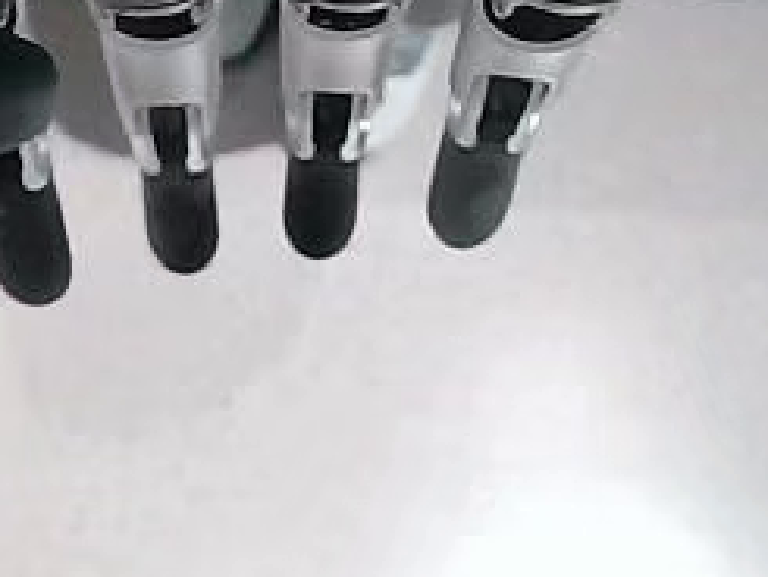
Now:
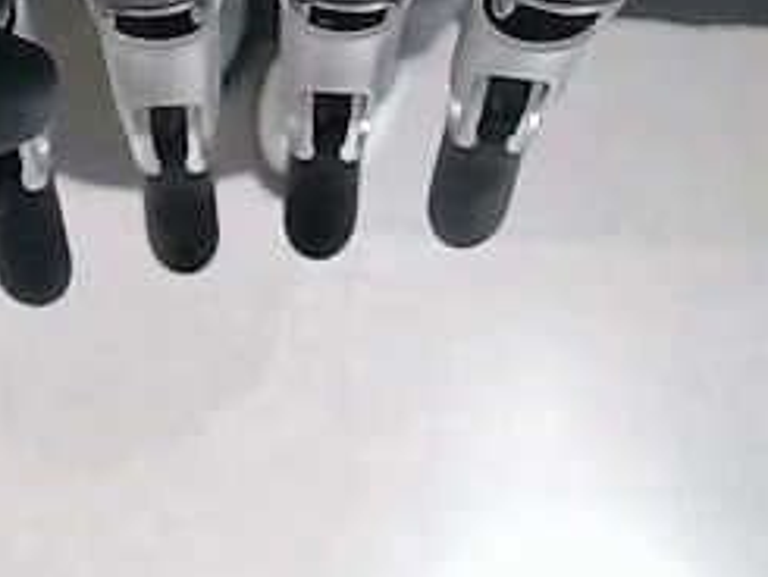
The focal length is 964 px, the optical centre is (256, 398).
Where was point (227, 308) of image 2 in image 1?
[252, 282]
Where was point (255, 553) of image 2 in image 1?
[283, 527]
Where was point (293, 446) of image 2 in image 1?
[321, 420]
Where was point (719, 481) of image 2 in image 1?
[751, 455]
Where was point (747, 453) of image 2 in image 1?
out of view
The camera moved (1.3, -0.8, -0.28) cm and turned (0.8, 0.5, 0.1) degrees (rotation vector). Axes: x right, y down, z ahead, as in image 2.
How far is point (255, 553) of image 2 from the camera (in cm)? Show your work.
In image 1: (283, 527)
Lens distortion: small
Without the rotation = (283, 527) rotated by (-0.8, -0.5, -0.1) degrees = (275, 541)
Disparity in x = 275 − 255 = 20 px
Pixels from centre = 275 − 256 = 19 px
Depth = (focal length × move right − pixels from centre × move ahead) / disparity = (964 × 1.3 − 19 × (-0.28)) / 20 = (1253.2 − (-5.32)) / 20 = 1258.52 / 20 = 62.9 cm
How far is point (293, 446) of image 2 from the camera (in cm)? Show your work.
In image 1: (321, 420)
Lens distortion: small
Without the rotation = (321, 420) rotated by (-0.8, -0.5, -0.1) degrees = (313, 433)
Disparity in x = 313 − 293 = 20 px
Pixels from centre = 313 − 256 = 57 px
Depth = (focal length × move right − pixels from centre × move ahead) / disparity = (964 × 1.3 − 57 × (-0.28)) / 20 = (1253.2 − (-15.96)) / 20 = 1269.16 / 20 = 63.5 cm
